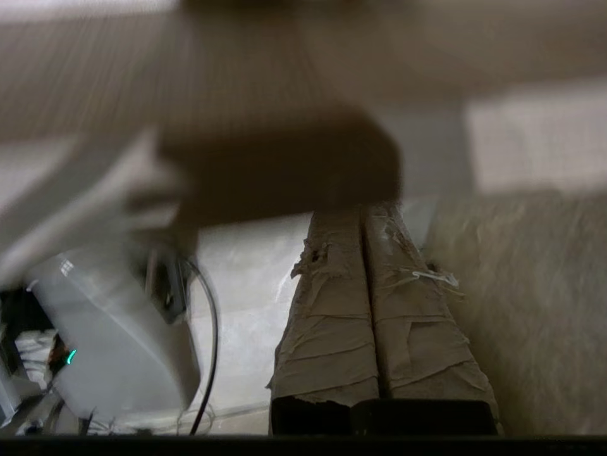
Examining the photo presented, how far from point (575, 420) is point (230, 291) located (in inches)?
25.07

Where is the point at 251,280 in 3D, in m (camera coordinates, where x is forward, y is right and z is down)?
(0.861, -0.107, 0.111)

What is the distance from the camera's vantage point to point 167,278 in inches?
18.97

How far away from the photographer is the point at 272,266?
845mm

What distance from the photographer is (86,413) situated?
1.876 feet

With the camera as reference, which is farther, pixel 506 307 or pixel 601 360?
pixel 506 307

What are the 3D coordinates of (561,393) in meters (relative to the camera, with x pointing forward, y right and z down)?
(0.485, 0.324, 0.208)

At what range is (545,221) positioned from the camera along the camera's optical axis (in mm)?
476

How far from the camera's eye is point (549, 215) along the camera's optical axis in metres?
0.469

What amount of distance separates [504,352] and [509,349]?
0.021 metres

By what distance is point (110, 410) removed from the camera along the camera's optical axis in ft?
1.891

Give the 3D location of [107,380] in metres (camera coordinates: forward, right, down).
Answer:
(0.522, -0.248, 0.193)

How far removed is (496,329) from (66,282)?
604 millimetres

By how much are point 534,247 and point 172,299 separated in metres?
0.461

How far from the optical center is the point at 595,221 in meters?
0.397

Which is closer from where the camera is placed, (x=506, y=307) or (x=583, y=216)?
(x=583, y=216)

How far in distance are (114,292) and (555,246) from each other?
50.3 cm

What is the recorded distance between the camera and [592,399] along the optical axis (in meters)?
0.430

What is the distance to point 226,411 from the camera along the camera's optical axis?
3.892ft

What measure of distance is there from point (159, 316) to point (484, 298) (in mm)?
511
